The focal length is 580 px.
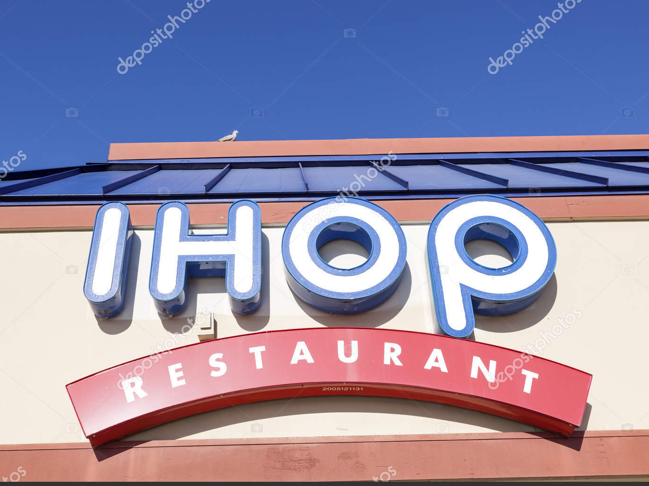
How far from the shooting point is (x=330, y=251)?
29.7ft

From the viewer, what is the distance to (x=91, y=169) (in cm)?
1492

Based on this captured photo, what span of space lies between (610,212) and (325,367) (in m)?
5.59

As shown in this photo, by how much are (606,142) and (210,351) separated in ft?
45.2

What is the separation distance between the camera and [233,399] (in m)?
7.30

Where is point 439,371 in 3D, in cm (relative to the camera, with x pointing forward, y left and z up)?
(740, -147, -165)

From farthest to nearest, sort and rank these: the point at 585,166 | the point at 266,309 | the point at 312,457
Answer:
the point at 585,166, the point at 266,309, the point at 312,457

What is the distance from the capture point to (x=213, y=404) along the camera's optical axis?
285 inches

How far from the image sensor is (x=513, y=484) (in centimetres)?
636

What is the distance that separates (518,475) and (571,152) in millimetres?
11575

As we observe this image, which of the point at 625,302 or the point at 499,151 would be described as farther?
the point at 499,151

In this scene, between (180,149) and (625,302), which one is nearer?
(625,302)

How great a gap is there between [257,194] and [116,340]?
11.2ft

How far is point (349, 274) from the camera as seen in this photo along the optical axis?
8.22 meters

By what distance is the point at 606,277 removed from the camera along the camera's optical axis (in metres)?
9.00

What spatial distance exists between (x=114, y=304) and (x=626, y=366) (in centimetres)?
723

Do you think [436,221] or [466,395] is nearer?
[466,395]

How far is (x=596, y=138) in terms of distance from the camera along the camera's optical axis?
54.3ft

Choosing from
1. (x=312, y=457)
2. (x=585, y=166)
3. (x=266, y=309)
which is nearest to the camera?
(x=312, y=457)

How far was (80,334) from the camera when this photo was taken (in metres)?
8.01

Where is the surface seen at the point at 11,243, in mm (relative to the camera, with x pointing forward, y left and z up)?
(8795, 4840, -7)

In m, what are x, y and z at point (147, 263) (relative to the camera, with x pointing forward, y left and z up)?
(8.75, 2.71, -0.31)

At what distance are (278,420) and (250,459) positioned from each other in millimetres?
635
